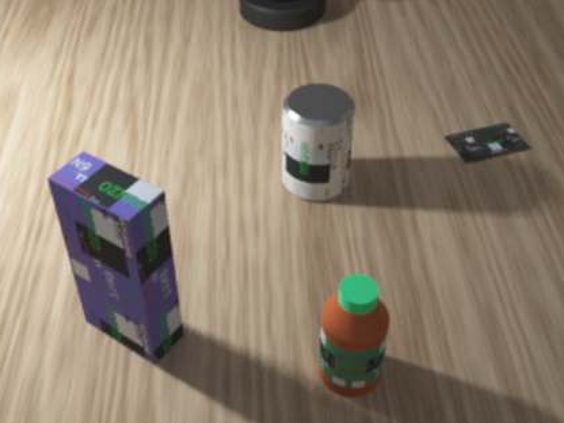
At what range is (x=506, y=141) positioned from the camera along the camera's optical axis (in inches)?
34.91

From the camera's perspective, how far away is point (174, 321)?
65.5 centimetres

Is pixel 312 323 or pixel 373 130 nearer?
pixel 312 323

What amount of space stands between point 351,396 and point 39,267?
335 mm

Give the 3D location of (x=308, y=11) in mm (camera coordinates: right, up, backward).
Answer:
(38, 289, -1055)

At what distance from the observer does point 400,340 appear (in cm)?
68.1

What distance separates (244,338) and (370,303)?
15.5cm

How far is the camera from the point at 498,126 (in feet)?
2.977

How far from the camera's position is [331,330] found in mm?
592

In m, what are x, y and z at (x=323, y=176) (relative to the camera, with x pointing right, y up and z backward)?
(0.044, 0.037, -0.783)

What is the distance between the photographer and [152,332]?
24.75 inches

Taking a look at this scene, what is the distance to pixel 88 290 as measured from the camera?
0.646m

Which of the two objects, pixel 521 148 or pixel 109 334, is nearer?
pixel 109 334

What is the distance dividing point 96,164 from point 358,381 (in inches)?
10.96

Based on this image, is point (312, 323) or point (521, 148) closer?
point (312, 323)

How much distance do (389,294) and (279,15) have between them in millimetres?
498

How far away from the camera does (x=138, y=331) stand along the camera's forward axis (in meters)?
0.635
